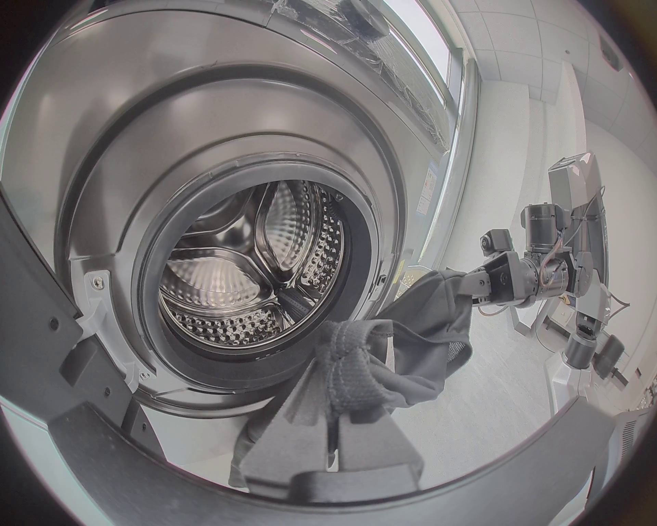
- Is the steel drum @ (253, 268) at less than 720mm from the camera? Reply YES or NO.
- YES
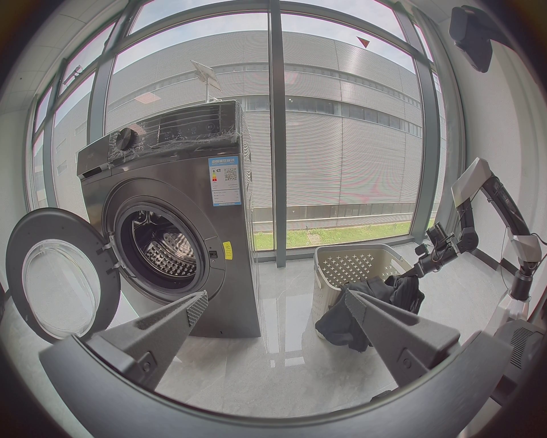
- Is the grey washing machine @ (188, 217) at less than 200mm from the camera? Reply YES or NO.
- NO
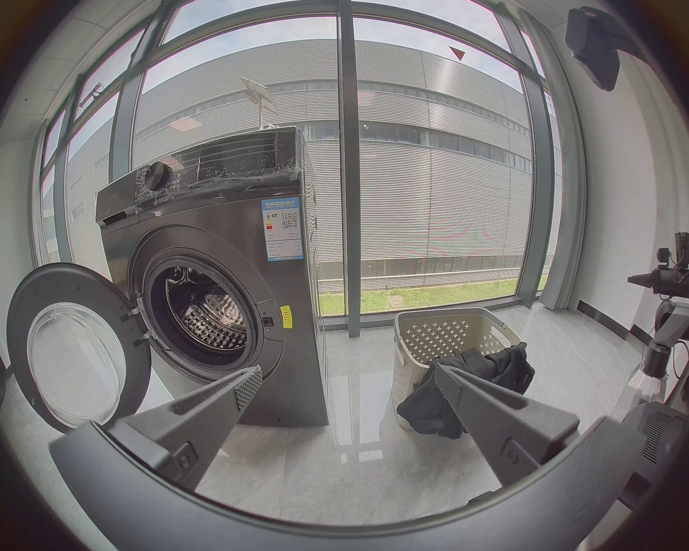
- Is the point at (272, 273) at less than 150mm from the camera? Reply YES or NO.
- NO
